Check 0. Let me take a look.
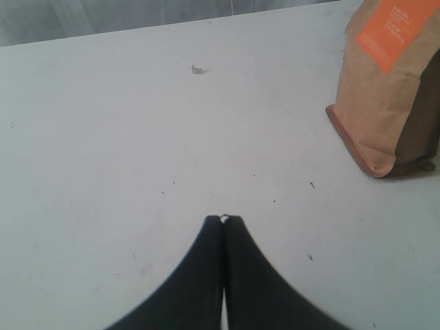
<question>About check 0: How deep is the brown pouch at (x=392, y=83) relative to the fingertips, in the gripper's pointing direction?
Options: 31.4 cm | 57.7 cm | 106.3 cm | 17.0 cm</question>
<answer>17.0 cm</answer>
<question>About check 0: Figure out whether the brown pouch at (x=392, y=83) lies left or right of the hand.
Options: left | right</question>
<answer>right</answer>
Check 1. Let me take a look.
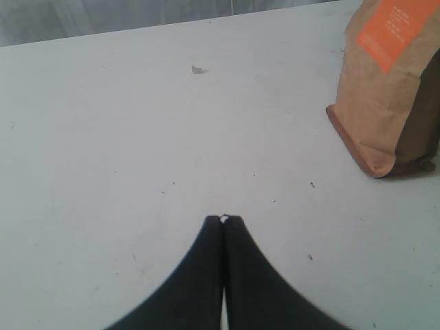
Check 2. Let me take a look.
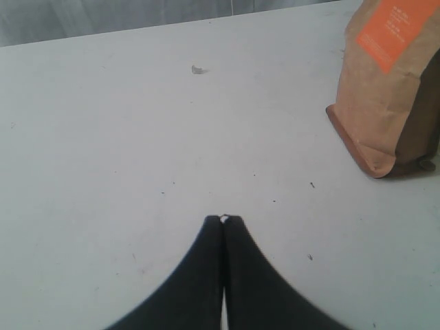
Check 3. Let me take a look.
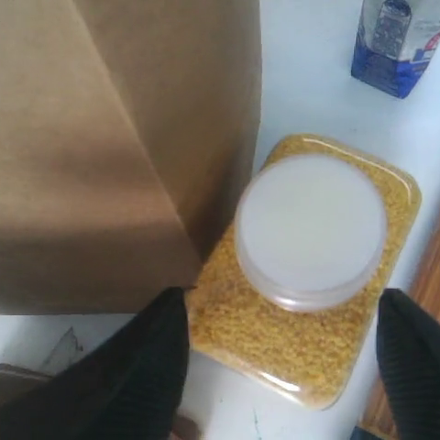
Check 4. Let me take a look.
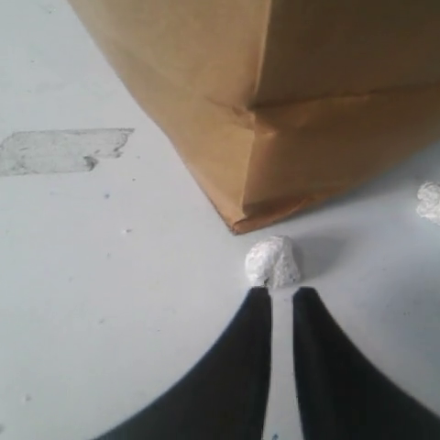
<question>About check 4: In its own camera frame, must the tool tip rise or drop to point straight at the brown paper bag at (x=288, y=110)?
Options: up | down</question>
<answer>up</answer>
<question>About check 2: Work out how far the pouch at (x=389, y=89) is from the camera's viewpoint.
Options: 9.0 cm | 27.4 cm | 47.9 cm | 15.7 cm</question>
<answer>27.4 cm</answer>
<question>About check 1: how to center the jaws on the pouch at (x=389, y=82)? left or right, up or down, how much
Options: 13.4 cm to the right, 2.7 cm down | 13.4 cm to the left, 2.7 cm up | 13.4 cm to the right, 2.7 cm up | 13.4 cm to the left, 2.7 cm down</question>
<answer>13.4 cm to the right, 2.7 cm up</answer>
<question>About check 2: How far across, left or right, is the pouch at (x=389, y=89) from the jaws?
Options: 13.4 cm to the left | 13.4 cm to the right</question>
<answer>13.4 cm to the right</answer>
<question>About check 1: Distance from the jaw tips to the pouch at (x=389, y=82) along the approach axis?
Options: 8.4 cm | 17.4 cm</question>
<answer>17.4 cm</answer>
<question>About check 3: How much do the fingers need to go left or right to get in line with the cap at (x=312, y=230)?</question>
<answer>0.7 cm to the right</answer>
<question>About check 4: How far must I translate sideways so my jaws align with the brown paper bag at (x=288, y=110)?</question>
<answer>0.1 cm to the right</answer>
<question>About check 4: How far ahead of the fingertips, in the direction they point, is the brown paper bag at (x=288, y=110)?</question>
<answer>1.2 cm</answer>
